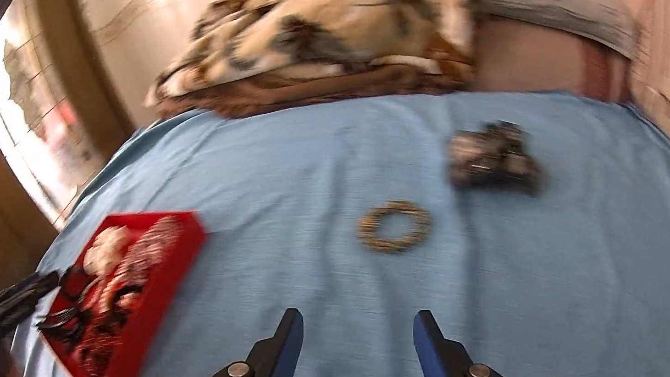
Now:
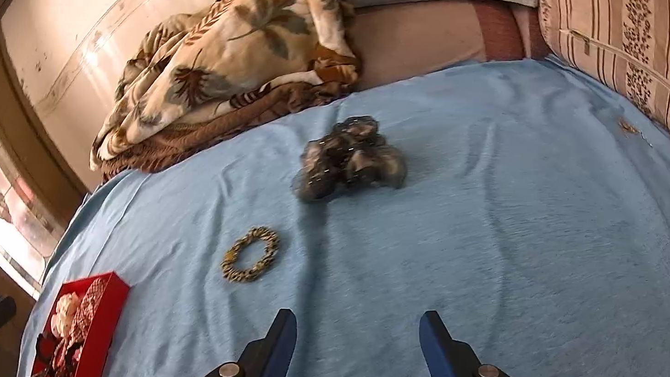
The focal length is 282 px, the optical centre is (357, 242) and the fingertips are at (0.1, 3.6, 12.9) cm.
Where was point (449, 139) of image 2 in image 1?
[566, 164]
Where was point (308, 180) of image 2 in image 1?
[465, 167]
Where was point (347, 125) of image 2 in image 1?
[505, 129]
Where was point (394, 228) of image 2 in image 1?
[535, 232]
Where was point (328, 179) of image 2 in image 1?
[489, 173]
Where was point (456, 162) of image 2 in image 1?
[575, 187]
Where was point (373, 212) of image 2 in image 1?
[515, 213]
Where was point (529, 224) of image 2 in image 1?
[631, 255]
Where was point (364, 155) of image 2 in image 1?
[525, 161]
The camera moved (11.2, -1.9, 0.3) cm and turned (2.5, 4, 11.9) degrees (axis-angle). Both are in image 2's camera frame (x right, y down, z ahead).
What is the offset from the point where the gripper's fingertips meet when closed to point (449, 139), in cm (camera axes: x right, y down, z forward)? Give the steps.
Same point in image 1: (566, 164)
Lens distortion: too large to triangulate
Estimated depth ~ 27.9 cm
Right of the camera ~ 10.0 cm
Down from the camera ~ -11.1 cm
Offset = (right, down, depth) - fingertips = (10.0, -11.1, 27.9) - (0.1, 3.6, 12.9) = (9.9, -14.7, 15.0) cm
Is that point where the fingertips would close? no
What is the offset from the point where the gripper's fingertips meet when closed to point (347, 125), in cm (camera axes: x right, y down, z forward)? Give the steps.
Same point in image 1: (505, 129)
Lens distortion: too large to triangulate
Estimated depth ~ 25.7 cm
Right of the camera ~ -0.9 cm
Down from the camera ~ -11.3 cm
Offset = (right, down, depth) - fingertips = (-0.9, -11.3, 25.7) - (0.1, 3.6, 12.9) = (-1.0, -14.9, 12.8) cm
Is that point where the fingertips would close? no
